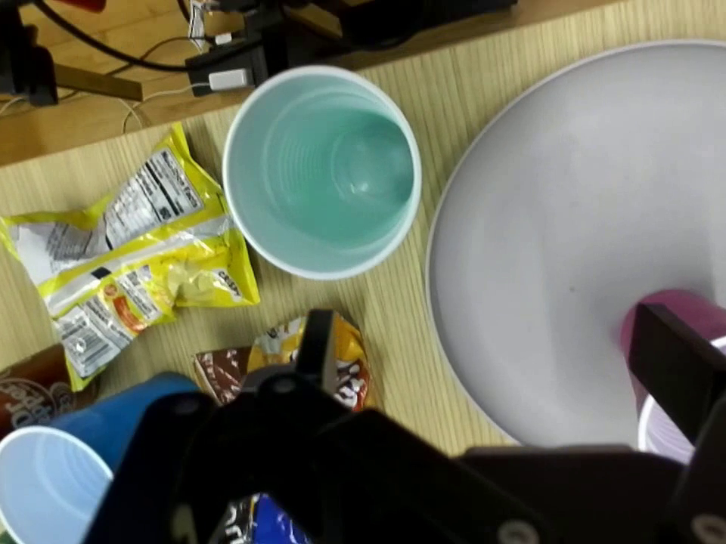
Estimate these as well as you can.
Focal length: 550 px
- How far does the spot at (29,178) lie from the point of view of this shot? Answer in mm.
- 430 mm
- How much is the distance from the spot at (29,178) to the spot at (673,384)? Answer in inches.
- 17.9 in
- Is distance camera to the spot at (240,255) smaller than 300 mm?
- No
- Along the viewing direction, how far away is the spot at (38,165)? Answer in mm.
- 426 mm
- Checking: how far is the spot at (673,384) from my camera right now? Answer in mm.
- 136 mm
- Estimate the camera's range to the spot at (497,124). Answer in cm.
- 33.9 cm
